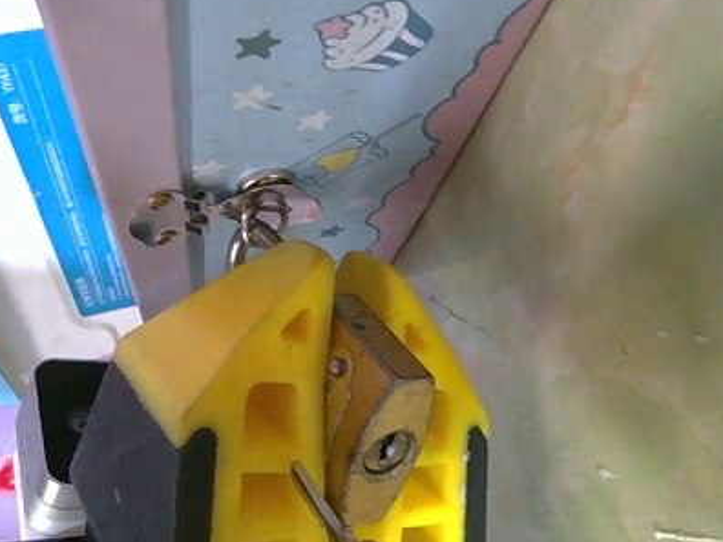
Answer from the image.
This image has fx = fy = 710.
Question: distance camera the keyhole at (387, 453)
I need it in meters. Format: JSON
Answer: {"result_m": 0.110}

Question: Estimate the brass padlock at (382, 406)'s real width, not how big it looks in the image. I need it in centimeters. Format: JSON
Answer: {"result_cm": 1.6}

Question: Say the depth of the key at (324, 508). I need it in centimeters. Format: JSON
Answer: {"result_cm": 10.9}

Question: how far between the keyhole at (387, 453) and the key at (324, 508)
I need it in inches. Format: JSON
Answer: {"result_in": 0.5}

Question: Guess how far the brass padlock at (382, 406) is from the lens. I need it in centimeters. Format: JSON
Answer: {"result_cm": 10.3}

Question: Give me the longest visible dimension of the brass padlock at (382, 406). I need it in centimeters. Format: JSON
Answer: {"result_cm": 3.3}

